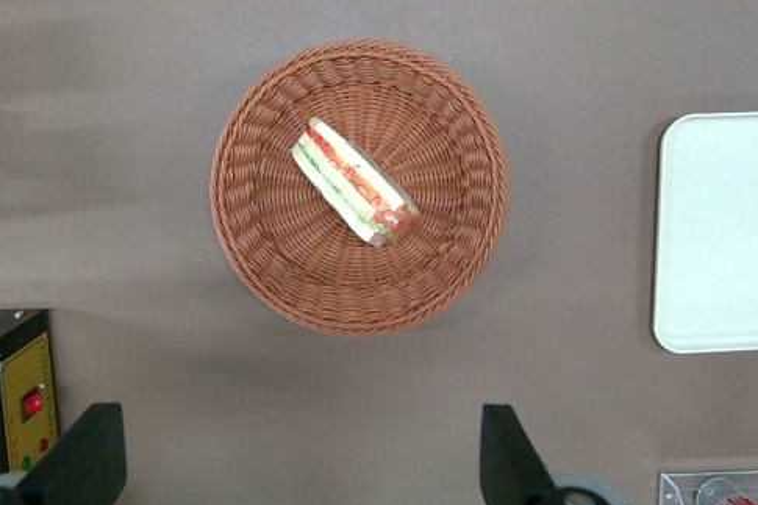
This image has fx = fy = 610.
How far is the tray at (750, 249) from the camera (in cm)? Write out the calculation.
Real size ≈ 25.4 cm
Edge pixels: (750, 113), (750, 349)
Size in pixels = 349 - 113 = 236 px
Distance from the camera = focal length × real size / size in pixels = 610 × 25.4 / 236 = 65.7 cm
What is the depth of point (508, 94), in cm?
61.3
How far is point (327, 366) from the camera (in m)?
0.65
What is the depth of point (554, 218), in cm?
63.3
